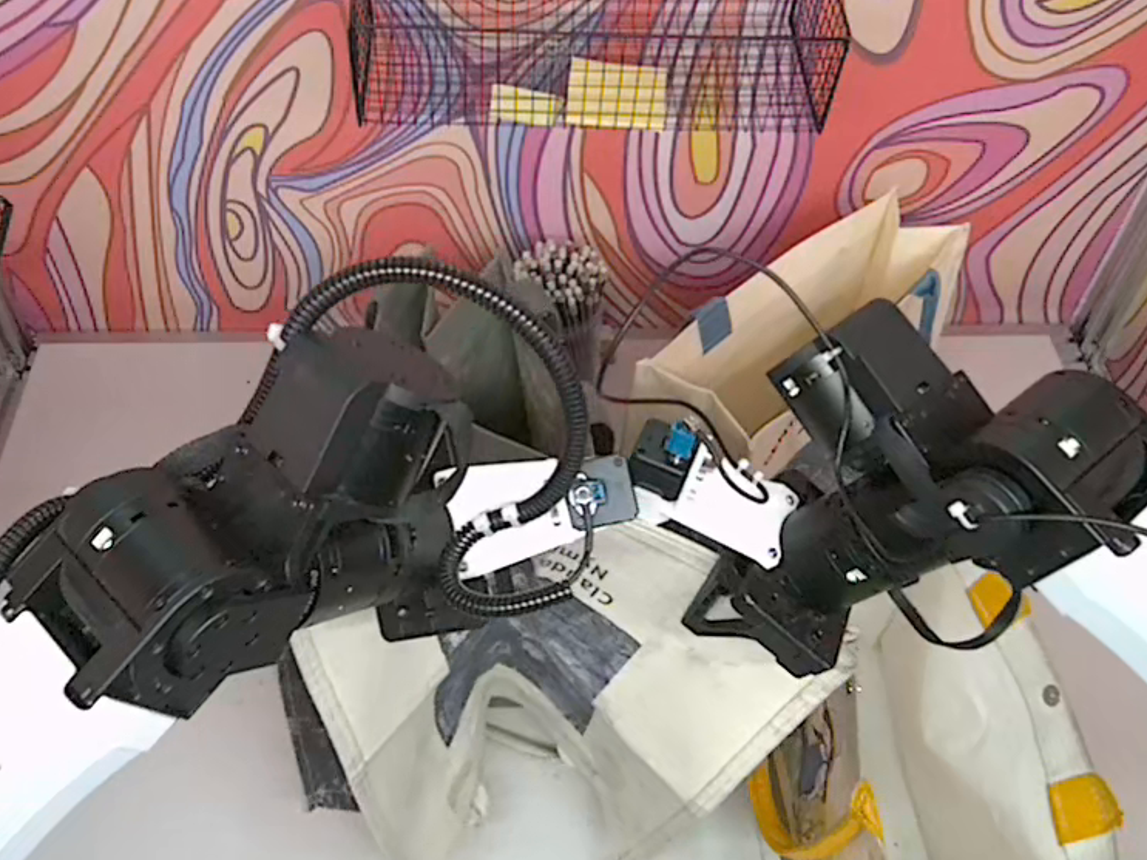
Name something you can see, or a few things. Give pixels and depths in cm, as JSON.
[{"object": "black cup of sticks", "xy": [565, 278], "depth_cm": 101.9}, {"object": "yellow sticky notes", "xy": [605, 93], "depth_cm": 93.7}]
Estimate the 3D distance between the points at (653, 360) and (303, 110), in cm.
43.3
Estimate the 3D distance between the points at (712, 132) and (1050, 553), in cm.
73.4
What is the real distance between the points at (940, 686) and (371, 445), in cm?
54.5
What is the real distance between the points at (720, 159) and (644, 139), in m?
0.081
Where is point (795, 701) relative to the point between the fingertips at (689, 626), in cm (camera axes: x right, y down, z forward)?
5.8, 4.0, -2.2
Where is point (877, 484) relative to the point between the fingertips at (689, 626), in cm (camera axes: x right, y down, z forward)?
6.9, -9.0, -13.3
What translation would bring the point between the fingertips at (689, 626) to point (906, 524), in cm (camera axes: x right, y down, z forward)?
6.4, -7.4, -18.7
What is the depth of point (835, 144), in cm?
110.4
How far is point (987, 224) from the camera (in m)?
1.159
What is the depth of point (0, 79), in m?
1.028
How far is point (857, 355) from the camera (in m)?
0.508
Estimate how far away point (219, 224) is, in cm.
116.3
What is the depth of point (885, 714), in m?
0.941
